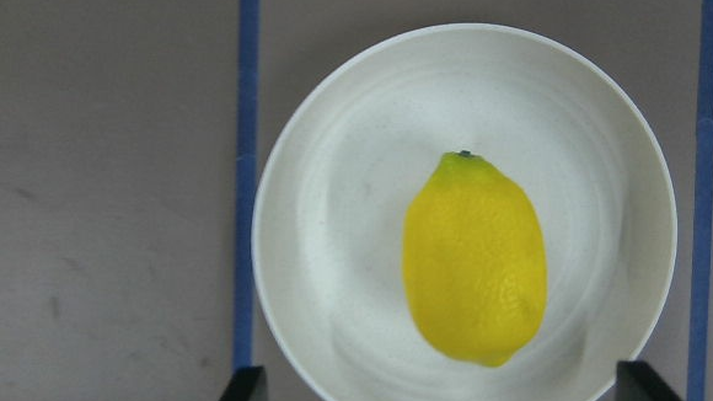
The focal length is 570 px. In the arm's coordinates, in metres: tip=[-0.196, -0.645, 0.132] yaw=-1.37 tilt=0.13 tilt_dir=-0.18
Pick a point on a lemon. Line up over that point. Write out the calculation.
Lemon: pixel (473, 256)
Where the gripper would land: (416, 312)
Offset right in the picture ~ 0.022 m
Offset up in the picture ~ 0.025 m
Picture right, in the arm's axes = (cos(yaw), sin(yaw)) = (cos(-1.37), sin(-1.37)) = (0.199, -0.980)
Picture up, in the arm's axes = (-sin(yaw), cos(yaw)) = (0.980, 0.199)
Move = offset right * picture right + offset up * picture up = 0.022 * (0.199, -0.980) + 0.025 * (0.980, 0.199) = (0.029, -0.017) m
Target = tip + move = (-0.196, -0.645) + (0.029, -0.017) = (-0.167, -0.662) m
Distance to move = sqrt(0.029**2 + (-0.017)**2) = 0.034 m
Lined up before the move (within 0.02 m)? 0.034 >= 0.02, so no
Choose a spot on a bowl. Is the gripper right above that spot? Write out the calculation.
Bowl: pixel (498, 91)
Where the gripper would land: (416, 312)
Offset right in the picture ~ 0.046 m
Offset up in the picture ~ 0.098 m
Picture right, in the arm's axes = (cos(yaw), sin(yaw)) = (cos(-1.37), sin(-1.37)) = (0.199, -0.980)
Picture up, in the arm's axes = (-sin(yaw), cos(yaw)) = (0.980, 0.199)
Move = offset right * picture right + offset up * picture up = 0.046 * (0.199, -0.980) + 0.098 * (0.980, 0.199) = (0.105, -0.026) m
Target = tip + move = (-0.196, -0.645) + (0.105, -0.026) = (-0.091, -0.671) m
Distance to move = sqrt(0.105**2 + (-0.026)**2) = 0.108 m
Lined up (within 0.02 m)? 0.108 >= 0.02, so no
